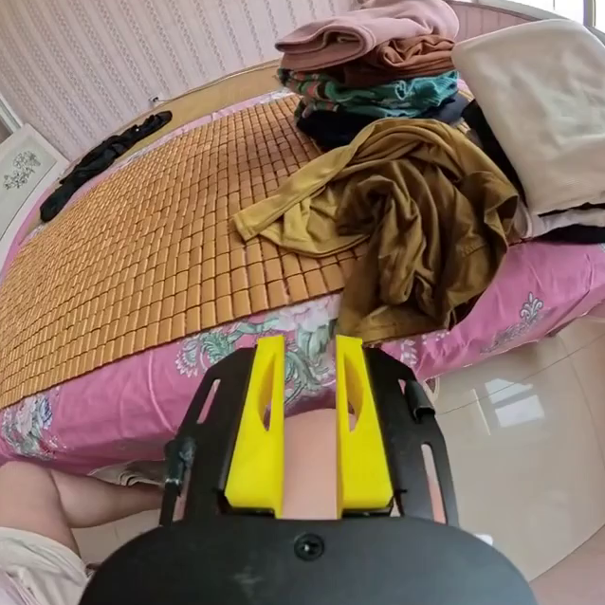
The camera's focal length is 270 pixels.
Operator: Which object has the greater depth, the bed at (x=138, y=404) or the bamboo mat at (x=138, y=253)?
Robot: The bamboo mat.
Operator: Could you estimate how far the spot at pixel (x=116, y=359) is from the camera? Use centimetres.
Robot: 32.8 cm.
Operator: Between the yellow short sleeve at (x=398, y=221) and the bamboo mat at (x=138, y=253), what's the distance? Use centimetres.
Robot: 44.5 cm.
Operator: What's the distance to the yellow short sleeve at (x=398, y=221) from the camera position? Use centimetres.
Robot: 26.4 cm.
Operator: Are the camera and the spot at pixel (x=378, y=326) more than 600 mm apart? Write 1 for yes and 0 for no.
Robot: 0
